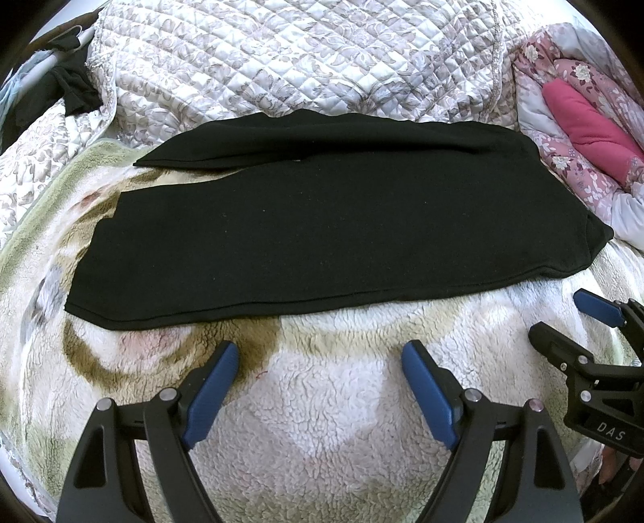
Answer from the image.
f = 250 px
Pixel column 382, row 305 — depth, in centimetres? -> about 12.8 cm
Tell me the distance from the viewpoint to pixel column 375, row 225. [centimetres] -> about 15.9 cm
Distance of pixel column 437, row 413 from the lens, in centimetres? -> about 6.7 cm
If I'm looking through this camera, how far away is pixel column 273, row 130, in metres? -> about 0.227 m
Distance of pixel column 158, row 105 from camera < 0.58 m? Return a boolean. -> true
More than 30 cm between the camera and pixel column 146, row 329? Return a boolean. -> false
